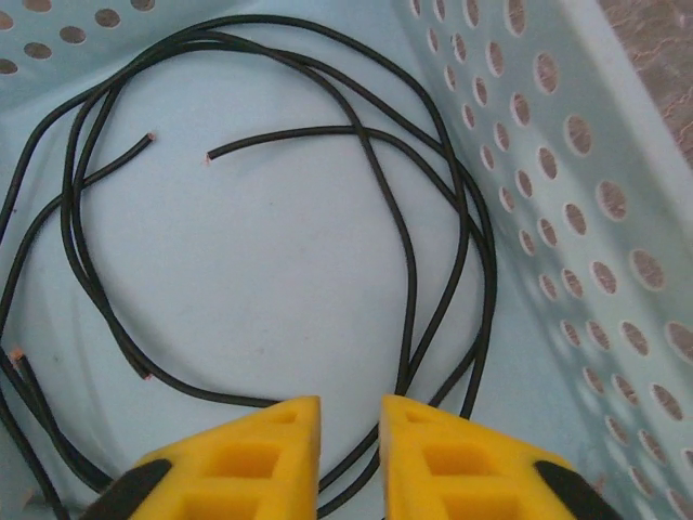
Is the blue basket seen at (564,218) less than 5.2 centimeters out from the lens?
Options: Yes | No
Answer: No
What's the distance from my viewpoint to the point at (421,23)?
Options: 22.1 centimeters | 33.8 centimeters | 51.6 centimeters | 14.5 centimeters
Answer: 14.5 centimeters
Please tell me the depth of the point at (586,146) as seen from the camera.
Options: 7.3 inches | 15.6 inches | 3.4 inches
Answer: 3.4 inches
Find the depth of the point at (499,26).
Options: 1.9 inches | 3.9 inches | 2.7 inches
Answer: 3.9 inches
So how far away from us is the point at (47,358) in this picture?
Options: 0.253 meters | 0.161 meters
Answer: 0.161 meters
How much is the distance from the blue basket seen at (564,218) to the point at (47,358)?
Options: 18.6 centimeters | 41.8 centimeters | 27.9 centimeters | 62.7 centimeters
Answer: 18.6 centimeters
